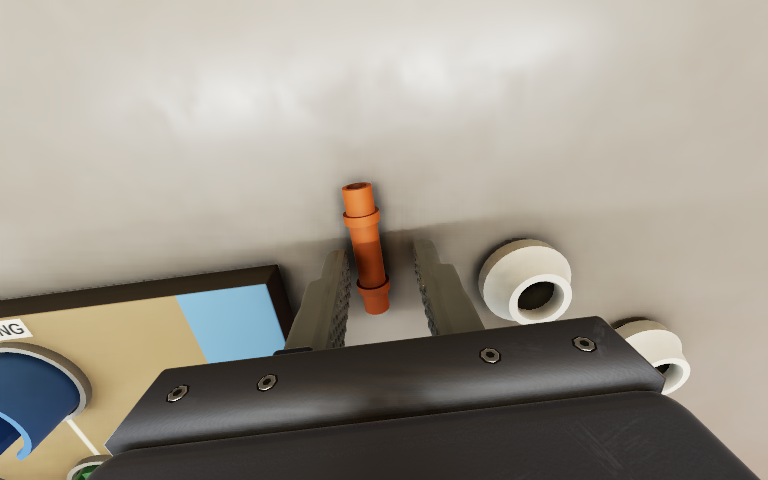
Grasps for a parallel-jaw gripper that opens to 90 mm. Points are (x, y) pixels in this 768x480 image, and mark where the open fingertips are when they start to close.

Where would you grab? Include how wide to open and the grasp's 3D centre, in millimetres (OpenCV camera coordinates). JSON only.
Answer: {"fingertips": [[335, 251], [400, 242]], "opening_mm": 37, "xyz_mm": [-9, 4, 171]}

